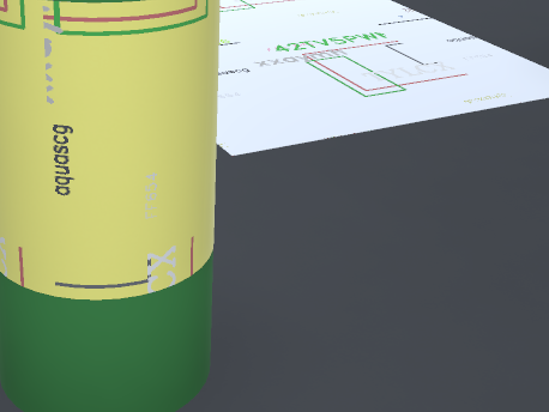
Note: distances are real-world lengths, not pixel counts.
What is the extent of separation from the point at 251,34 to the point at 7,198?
1.164 ft

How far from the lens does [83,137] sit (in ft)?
0.758

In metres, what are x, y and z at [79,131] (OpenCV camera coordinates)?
(-0.044, -0.017, 0.230)

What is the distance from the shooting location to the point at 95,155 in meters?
0.233

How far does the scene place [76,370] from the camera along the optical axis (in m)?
0.260

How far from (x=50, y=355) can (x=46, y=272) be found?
24 millimetres

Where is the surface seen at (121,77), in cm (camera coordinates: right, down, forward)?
(-3.4, -2.9, 22.6)

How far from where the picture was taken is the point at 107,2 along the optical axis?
0.217 meters

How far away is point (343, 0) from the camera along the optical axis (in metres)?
0.657

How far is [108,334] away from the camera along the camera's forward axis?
0.256 m

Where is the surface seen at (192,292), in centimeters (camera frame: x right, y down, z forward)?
(-2.1, 2.3, 26.6)

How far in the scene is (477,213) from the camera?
39.2 cm

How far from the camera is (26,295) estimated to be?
255 millimetres

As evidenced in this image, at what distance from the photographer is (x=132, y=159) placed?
0.775 ft
